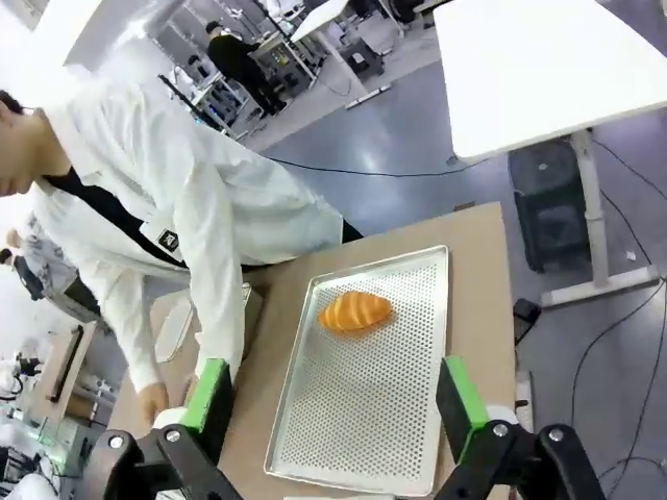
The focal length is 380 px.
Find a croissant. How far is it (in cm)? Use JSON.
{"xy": [352, 311], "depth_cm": 62.7}
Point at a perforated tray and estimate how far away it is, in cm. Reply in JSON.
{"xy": [357, 422], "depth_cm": 54.1}
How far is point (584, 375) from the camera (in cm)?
106.0
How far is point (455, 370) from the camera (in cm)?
12.2
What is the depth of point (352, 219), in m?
2.37
